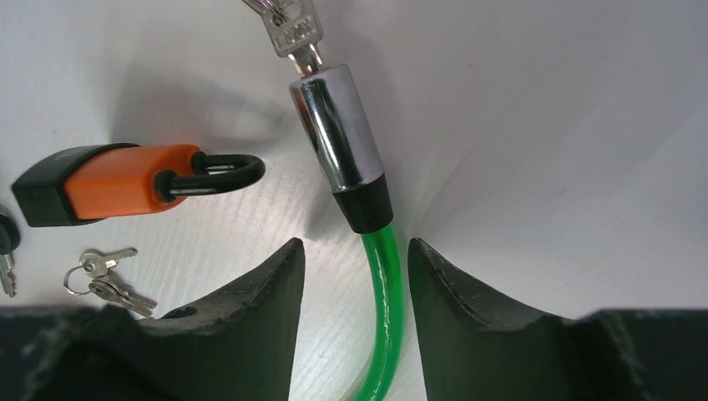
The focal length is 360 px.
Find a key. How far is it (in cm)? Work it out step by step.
Pixel: (113, 294)
Edge pixels: (90, 282), (151, 311)
Apparent size = √((151 − 90)² + (311 − 282)²) = 68 px
True size ≈ 3.3 cm
Distance from the camera = focal length × true size / apparent size = 360 × 3.3 / 68 = 17.5 cm
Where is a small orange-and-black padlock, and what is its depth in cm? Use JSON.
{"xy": [94, 183], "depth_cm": 11.1}
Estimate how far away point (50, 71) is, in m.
0.141
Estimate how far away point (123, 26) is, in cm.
13.1
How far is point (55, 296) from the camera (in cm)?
19.1
